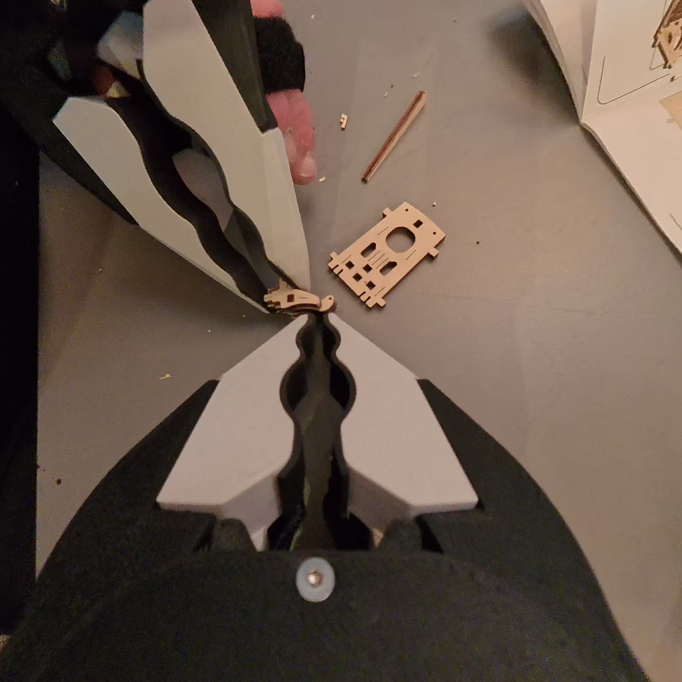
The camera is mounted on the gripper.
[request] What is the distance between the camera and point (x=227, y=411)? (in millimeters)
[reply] 82
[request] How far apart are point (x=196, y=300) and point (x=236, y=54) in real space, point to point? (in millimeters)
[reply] 108
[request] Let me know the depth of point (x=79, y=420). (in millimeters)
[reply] 165
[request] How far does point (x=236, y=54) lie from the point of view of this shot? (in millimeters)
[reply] 97
